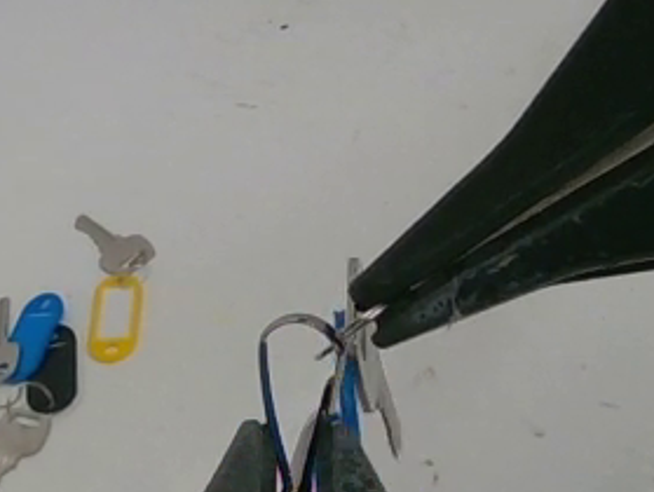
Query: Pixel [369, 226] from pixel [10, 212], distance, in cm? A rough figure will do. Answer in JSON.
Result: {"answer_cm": 19}
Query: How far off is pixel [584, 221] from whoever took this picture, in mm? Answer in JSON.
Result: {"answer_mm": 112}
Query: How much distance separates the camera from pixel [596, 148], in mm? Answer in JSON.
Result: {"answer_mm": 108}
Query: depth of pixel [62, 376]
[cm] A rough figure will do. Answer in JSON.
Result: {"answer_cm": 39}
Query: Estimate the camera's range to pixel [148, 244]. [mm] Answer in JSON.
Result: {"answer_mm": 439}
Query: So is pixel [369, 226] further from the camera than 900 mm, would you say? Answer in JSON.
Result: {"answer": false}
